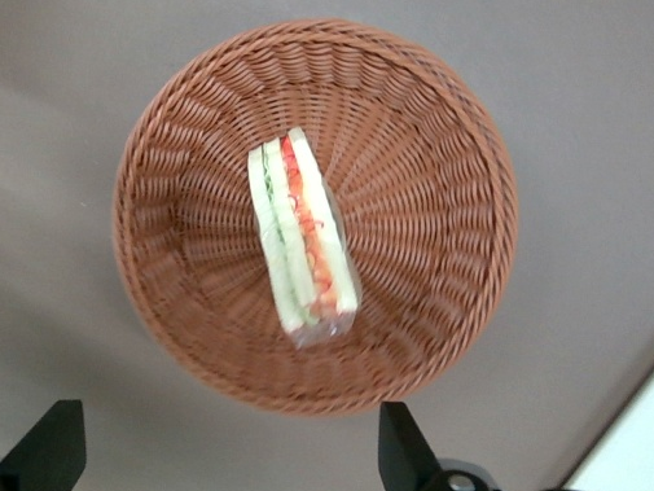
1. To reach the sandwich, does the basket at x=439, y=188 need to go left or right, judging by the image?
Left
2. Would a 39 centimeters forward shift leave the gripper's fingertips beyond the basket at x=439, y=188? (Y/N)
Y
